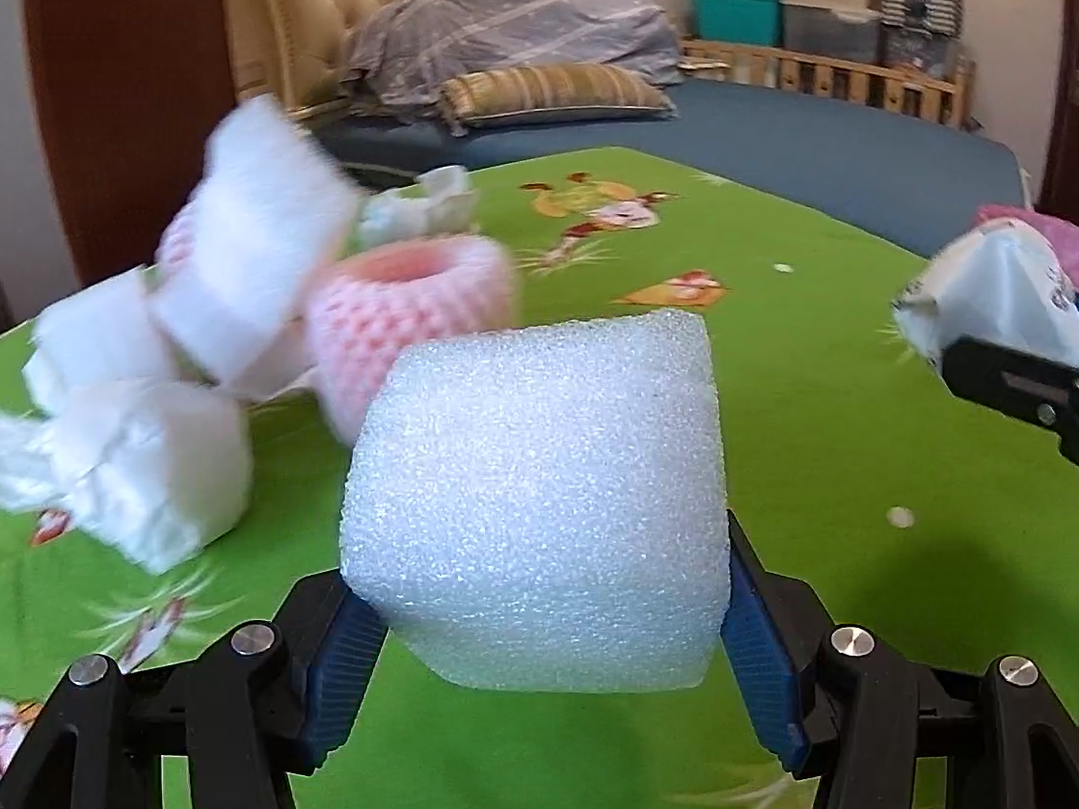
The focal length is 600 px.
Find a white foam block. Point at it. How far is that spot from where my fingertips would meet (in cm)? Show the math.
Where the fingertips would meet: pixel (555, 534), depth ≈ 13.1 cm
White foam block: pixel (542, 494), depth ≈ 9.2 cm
Ahead = object depth - fingertip depth = 9.2 - 13.1 = -3.9 cm
Right of the fingertips ≈ -0.2 cm
Down from the fingertips ≈ -1.7 cm
Straight-line distance = sqrt(ahead^2 + right^2 + down^2) = sqrt((-3.9)^2 + (-0.2)^2 + (-1.7)^2) = 4.3 cm
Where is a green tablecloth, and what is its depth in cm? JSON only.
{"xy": [793, 417], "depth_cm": 23.8}
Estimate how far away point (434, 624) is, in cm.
9.5
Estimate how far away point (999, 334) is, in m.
0.138
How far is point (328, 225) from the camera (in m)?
0.184
